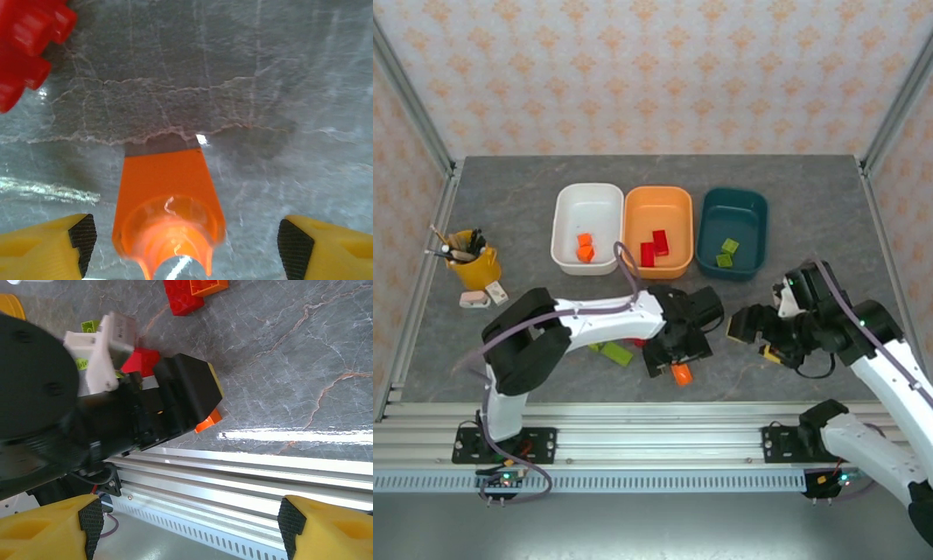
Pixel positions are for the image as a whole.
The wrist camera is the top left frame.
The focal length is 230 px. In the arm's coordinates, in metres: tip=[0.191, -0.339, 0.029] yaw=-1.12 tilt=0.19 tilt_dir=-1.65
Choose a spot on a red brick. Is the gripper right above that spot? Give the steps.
Red brick: pixel (26, 41)
Spot straight below the gripper: (180, 196)
Offset right in the image ≈ -0.031 m
Offset up in the image ≈ 0.073 m
Image right, in the arm's axes = (cos(yaw), sin(yaw)) = (cos(-1.12), sin(-1.12)) = (0.436, -0.900)
Image up, in the arm's axes = (-sin(yaw), cos(yaw)) = (0.900, 0.436)
Move = offset right * image right + offset up * image up = -0.031 * (0.436, -0.900) + 0.073 * (0.900, 0.436) = (0.052, 0.060) m
New position = tip + move = (0.191, -0.339) + (0.052, 0.060) = (0.243, -0.279) m
Distance to move = sqrt(0.052^2 + 0.060^2) = 0.079 m
Lined up (within 0.02 m)? 0.079 >= 0.02, so no
